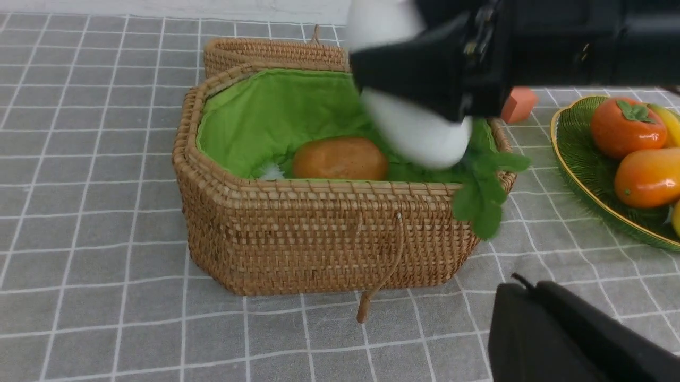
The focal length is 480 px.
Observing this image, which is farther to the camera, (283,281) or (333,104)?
(333,104)

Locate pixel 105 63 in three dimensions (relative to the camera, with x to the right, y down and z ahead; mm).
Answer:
(-300, -168, 609)

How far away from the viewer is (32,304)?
38.3 centimetres

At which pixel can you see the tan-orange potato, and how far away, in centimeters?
(340, 157), 44.3 centimeters

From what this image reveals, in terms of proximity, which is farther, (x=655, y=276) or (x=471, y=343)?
(x=655, y=276)

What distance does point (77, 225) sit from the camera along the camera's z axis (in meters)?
0.439

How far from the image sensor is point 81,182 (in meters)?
0.473

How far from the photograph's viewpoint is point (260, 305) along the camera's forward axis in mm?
409

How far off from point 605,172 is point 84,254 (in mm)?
578

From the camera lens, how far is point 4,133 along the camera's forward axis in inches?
19.86

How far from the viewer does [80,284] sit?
0.401 metres

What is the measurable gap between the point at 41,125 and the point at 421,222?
0.427 meters

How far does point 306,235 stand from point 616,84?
21.3 cm

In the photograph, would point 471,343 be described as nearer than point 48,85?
Yes

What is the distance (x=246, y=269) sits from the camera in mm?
370

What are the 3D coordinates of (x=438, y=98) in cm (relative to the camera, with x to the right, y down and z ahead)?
(5.1, -5.2, 25.6)

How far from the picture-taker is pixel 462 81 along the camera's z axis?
24.5 centimetres

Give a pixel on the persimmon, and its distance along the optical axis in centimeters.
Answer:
(627, 126), 56.6 centimeters

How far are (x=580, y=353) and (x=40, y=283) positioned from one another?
0.428 meters
